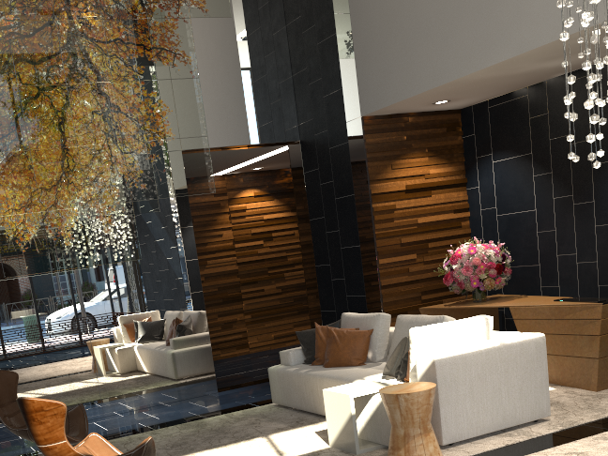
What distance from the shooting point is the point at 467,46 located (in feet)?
24.7

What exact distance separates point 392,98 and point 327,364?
2756mm

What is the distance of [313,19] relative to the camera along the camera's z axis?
971cm

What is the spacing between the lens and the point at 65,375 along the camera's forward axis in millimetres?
8618

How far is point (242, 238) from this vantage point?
12955 millimetres

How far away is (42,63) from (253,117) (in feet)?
9.01

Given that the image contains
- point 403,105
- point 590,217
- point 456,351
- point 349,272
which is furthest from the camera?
point 349,272

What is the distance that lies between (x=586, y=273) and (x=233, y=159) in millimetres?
4961

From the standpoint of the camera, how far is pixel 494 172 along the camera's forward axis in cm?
923

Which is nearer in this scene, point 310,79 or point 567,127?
point 567,127

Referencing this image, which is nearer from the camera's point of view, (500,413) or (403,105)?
(500,413)

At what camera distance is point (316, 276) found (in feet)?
33.5

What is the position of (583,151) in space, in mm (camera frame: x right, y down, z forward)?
(2619, -673, 8158)

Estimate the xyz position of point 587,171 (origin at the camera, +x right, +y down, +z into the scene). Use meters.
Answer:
(2.66, -0.49, 8.12)

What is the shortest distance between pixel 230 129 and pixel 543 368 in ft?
16.5

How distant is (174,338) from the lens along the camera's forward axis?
30.3 ft

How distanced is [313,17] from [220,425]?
4740 millimetres

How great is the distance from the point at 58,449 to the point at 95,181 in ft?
12.8

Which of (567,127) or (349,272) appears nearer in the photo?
(567,127)

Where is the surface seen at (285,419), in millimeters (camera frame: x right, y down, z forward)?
(-161, 1757, 7366)

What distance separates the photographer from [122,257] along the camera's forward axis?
26.6 feet

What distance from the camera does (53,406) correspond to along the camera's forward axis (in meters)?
4.55

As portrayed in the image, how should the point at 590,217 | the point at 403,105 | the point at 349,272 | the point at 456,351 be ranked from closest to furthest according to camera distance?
the point at 456,351 < the point at 590,217 < the point at 403,105 < the point at 349,272
